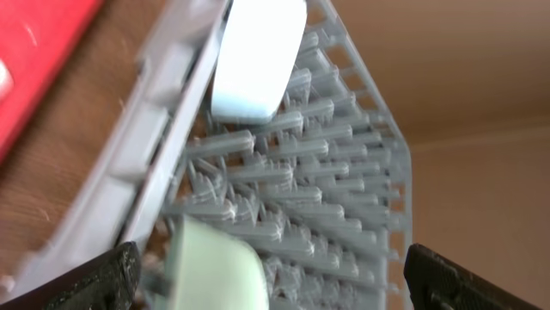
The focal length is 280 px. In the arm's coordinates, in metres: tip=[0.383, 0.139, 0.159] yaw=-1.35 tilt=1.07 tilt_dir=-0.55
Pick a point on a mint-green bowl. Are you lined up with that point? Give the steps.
Mint-green bowl: at (215, 267)
Where the gripper would land if lowered straight down: (90, 240)
Gap right in the picture ≈ 0.015 m
Gap up in the picture ≈ -0.010 m
Picture right, in the arm's axes = (cos(yaw), sin(yaw)) = (cos(-1.35), sin(-1.35)) = (0.219, -0.976)
Picture up, in the arm's axes = (-sin(yaw), cos(yaw)) = (0.976, 0.219)
Move = gap right × picture right + gap up × picture up = 0.015 × (0.219, -0.976) + (-0.010) × (0.976, 0.219) = (-0.006, -0.017) m
New position = tip + move = (0.383, 0.139) + (-0.006, -0.017) = (0.377, 0.122) m
Distance to move = √((-0.006)² + (-0.017)²) = 0.018 m
Lined up (within 0.02 m)? 0.018 < 0.02, so yes
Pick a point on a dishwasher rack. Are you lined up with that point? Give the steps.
Dishwasher rack: at (334, 172)
Where the gripper would land if lowered straight down: (90, 240)
Gap right in the picture ≈ 0.303 m
Gap up in the picture ≈ 0.089 m
Picture right, in the arm's axes = (cos(yaw), sin(yaw)) = (cos(-1.35), sin(-1.35)) = (0.219, -0.976)
Picture up, in the arm's axes = (-sin(yaw), cos(yaw)) = (0.976, 0.219)
Move = gap right × picture right + gap up × picture up = 0.303 × (0.219, -0.976) + 0.089 × (0.976, 0.219) = (0.153, -0.276) m
New position = tip + move = (0.383, 0.139) + (0.153, -0.276) = (0.536, -0.137) m
Distance to move = √(0.153² + (-0.276)²) = 0.316 m
Lined up (within 0.02 m)? 0.316 ≥ 0.02, so no
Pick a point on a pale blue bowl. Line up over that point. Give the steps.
Pale blue bowl: at (257, 56)
Where the gripper would land if lowered straight down: (90, 240)
Gap right in the picture ≈ 0.038 m
Gap up in the picture ≈ 0.115 m
Picture right, in the arm's axes = (cos(yaw), sin(yaw)) = (cos(-1.35), sin(-1.35)) = (0.219, -0.976)
Picture up, in the arm's axes = (-sin(yaw), cos(yaw)) = (0.976, 0.219)
Move = gap right × picture right + gap up × picture up = 0.038 × (0.219, -0.976) + 0.115 × (0.976, 0.219) = (0.121, -0.012) m
New position = tip + move = (0.383, 0.139) + (0.121, -0.012) = (0.504, 0.127) m
Distance to move = √(0.121² + (-0.012)²) = 0.122 m
Lined up before the move (within 0.02 m)? 0.122 ≥ 0.02, so no
